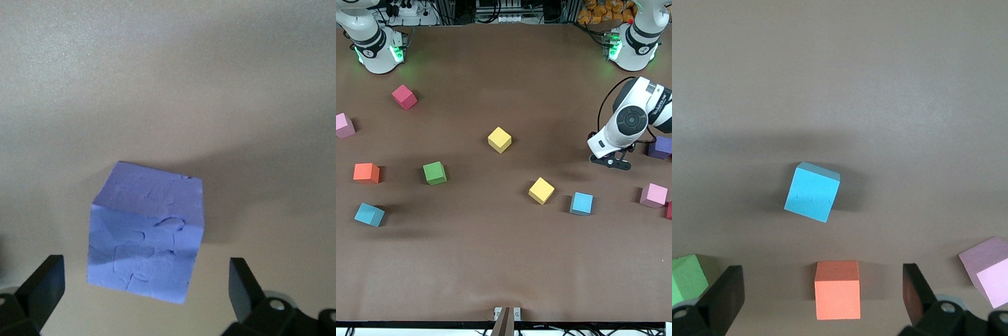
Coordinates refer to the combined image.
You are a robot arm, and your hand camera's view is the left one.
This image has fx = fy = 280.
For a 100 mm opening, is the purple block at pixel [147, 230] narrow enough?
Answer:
yep
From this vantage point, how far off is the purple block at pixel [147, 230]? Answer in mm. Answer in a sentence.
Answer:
The range from the camera to the purple block at pixel [147, 230] is 148 mm.
